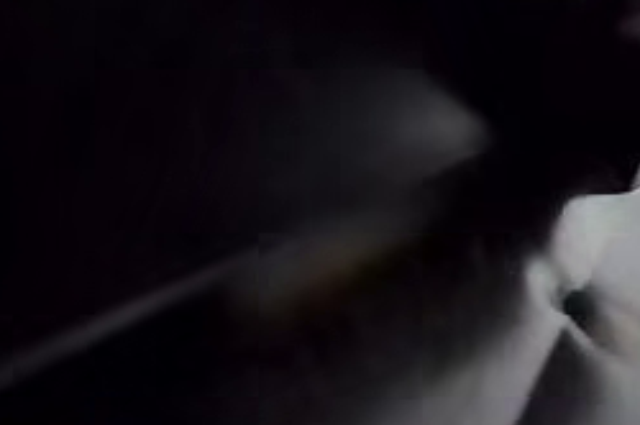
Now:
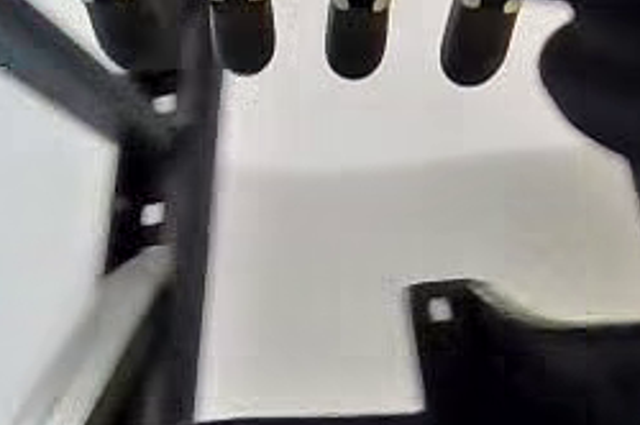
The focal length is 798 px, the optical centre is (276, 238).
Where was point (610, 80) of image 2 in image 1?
on the gripper
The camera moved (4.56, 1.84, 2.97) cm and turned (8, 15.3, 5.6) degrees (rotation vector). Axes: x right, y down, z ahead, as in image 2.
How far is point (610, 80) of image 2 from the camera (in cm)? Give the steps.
Match in image 1: it moves with the camera, so can't triangulate
Depth by eye ≈ 6.2 cm
